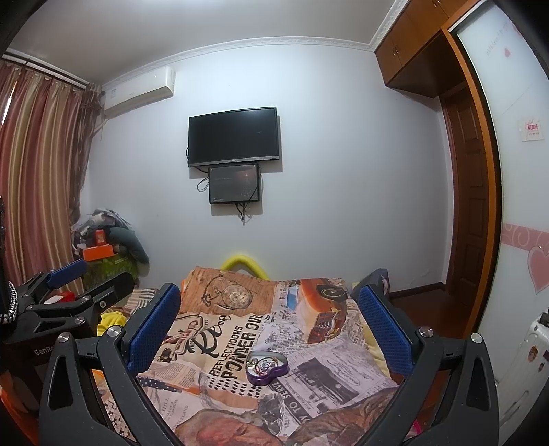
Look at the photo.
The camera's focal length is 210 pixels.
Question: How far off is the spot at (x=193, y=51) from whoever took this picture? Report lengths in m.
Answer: 1.471m

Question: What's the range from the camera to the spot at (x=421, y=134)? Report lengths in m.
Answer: 1.483m

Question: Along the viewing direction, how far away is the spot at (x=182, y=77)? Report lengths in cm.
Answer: 152.6cm

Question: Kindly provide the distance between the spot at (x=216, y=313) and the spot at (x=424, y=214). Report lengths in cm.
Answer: 191.7cm

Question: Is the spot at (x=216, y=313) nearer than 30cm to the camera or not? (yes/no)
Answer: no

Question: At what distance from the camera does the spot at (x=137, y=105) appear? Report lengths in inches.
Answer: 62.5in

